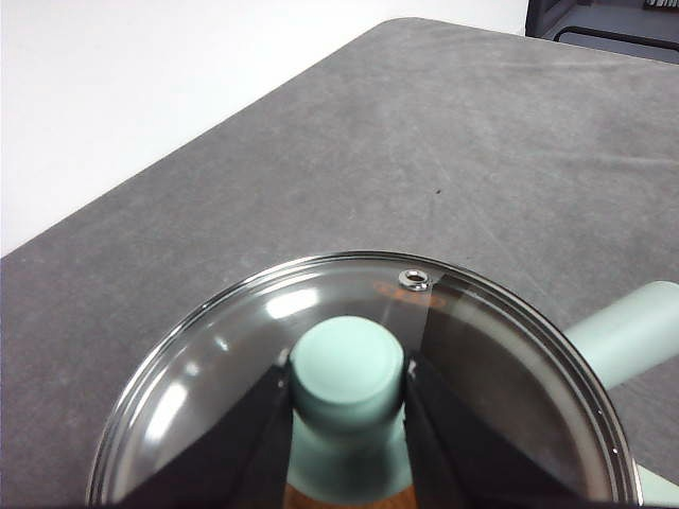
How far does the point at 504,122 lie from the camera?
1.758 ft

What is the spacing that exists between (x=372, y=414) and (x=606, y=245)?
349 mm

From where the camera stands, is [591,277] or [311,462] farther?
[591,277]

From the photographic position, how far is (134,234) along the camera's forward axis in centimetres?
44.6

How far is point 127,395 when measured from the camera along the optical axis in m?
0.165

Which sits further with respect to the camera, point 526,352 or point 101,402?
point 101,402

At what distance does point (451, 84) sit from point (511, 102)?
3.22 inches

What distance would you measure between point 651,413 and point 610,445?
187 millimetres

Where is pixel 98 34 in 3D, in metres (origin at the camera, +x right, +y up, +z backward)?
(-0.224, 0.199, -0.435)

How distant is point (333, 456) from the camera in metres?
0.124

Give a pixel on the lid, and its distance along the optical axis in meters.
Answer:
(212,361), 0.182 meters

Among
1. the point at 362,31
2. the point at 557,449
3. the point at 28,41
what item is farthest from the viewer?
the point at 362,31

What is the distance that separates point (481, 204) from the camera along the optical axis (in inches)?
17.42

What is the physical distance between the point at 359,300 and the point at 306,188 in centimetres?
29.8

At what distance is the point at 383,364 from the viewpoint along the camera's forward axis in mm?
120

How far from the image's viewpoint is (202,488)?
7.0 centimetres

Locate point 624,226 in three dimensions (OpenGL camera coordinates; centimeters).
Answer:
(23.3, 2.4, -40.8)

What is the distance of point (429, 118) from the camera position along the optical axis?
55.3cm
